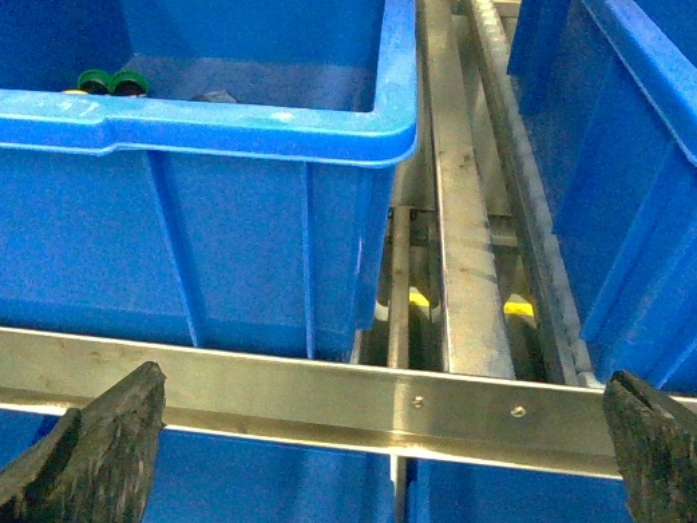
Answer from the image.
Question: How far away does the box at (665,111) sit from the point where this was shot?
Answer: 0.231 m

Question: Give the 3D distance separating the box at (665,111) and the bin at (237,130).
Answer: 0.180 m

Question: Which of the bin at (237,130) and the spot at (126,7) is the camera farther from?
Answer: the spot at (126,7)

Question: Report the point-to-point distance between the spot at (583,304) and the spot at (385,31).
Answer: 0.204 m

